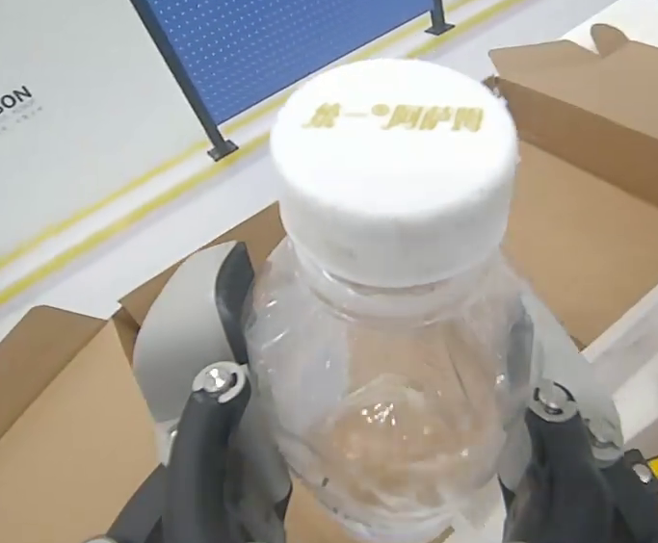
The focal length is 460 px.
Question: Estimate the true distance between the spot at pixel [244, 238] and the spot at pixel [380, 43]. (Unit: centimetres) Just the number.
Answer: 252.7

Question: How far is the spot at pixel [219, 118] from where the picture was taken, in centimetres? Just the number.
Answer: 240.1

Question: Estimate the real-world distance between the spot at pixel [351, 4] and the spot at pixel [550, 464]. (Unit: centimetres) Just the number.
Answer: 273.1

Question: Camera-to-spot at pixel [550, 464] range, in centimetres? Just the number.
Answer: 7.7

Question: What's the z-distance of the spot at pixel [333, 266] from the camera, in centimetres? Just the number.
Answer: 7.2

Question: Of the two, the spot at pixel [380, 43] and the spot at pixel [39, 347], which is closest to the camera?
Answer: spot at pixel [39, 347]

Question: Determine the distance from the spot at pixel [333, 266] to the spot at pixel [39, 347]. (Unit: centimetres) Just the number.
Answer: 43.9

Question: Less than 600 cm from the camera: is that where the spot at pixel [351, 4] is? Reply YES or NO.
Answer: YES

